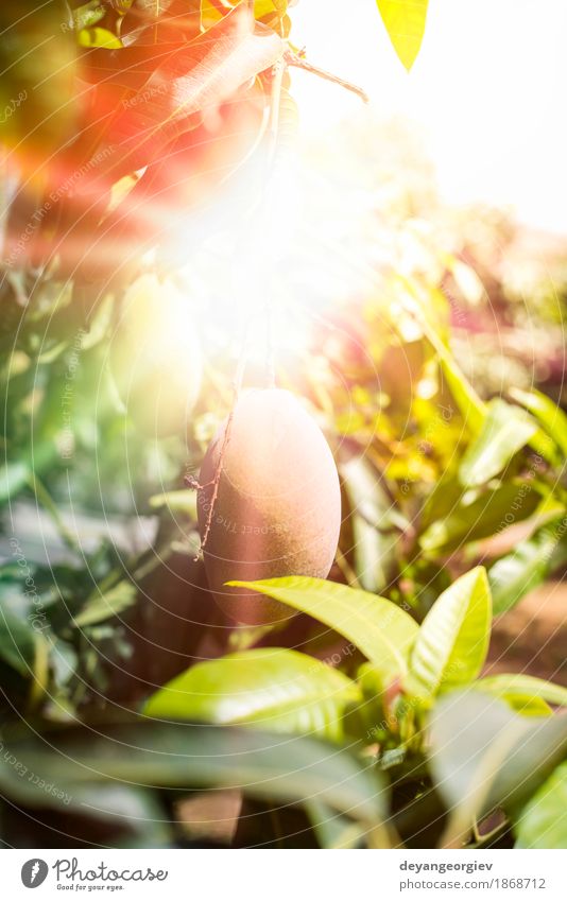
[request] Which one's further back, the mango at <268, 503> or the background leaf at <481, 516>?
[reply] background leaf
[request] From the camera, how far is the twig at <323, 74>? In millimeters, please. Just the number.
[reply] 563
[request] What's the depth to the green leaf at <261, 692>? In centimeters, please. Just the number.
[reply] 58.1
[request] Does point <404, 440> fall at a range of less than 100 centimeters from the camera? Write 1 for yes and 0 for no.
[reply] 1
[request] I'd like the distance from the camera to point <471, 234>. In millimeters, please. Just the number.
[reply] 662
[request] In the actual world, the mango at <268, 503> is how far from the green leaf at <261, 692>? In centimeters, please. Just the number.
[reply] 12.0
